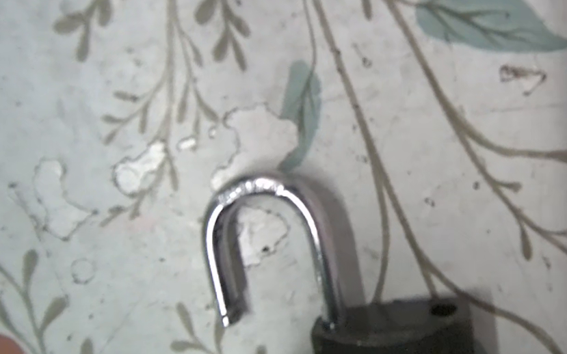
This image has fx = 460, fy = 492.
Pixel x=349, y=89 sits 9 centimetres from the camera.
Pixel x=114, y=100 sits 10 centimetres from the camera.
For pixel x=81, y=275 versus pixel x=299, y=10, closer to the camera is pixel x=299, y=10.
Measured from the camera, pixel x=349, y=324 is 10 centimetres away.
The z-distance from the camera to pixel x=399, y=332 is 9 centimetres.
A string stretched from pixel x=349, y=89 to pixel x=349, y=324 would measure 5 centimetres.
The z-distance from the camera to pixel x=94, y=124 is 10 centimetres.
